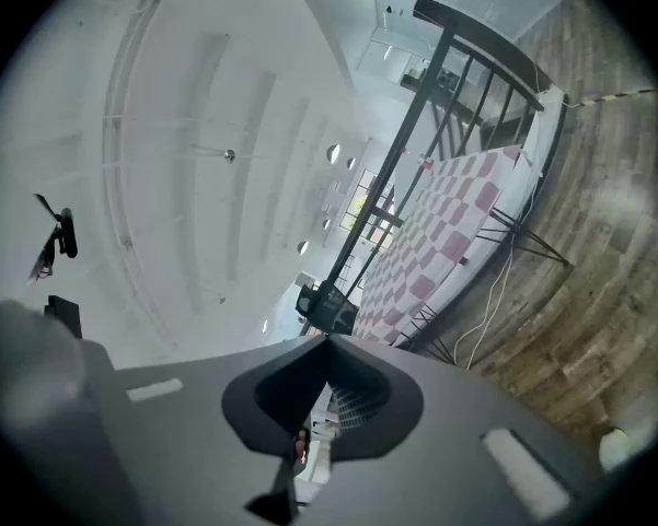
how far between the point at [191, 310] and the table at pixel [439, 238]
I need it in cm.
484.2

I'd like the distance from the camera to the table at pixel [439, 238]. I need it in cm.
55.0

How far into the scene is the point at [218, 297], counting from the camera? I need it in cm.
401.8

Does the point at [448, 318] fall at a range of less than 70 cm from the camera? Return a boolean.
False

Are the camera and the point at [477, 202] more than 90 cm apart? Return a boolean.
False

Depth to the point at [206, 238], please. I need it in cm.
316.6

